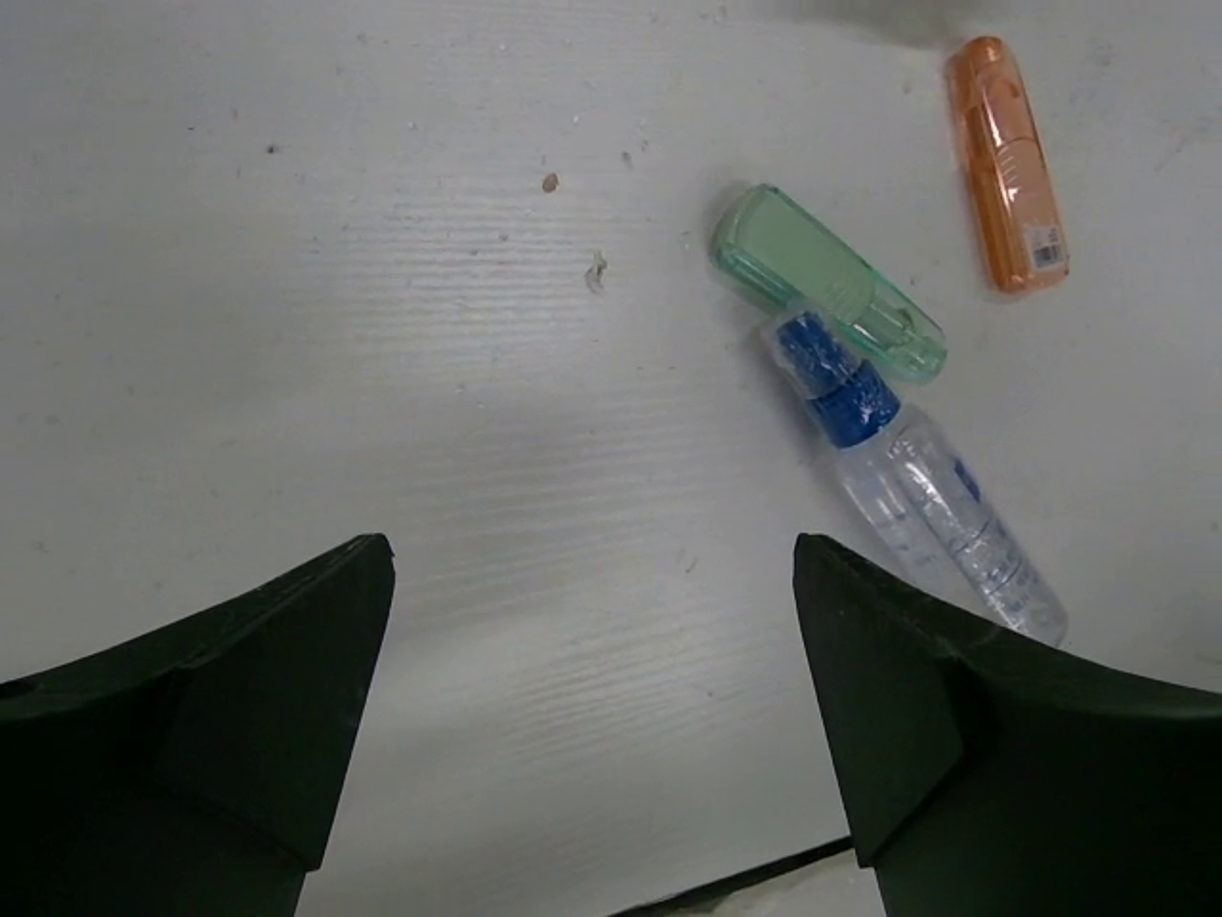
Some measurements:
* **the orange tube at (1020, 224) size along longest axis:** 0.08 meters
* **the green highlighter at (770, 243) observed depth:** 0.22 meters
